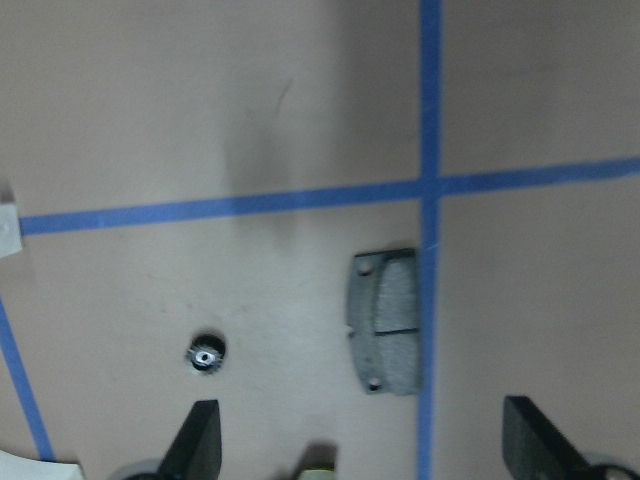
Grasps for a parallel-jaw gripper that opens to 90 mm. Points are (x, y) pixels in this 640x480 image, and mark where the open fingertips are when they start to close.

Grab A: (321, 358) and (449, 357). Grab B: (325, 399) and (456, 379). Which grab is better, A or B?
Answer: A

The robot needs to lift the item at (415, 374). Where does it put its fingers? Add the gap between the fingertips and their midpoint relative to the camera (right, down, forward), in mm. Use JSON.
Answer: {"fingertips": [[334, 330], [434, 327]], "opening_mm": 65, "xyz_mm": [40, 57, 302]}

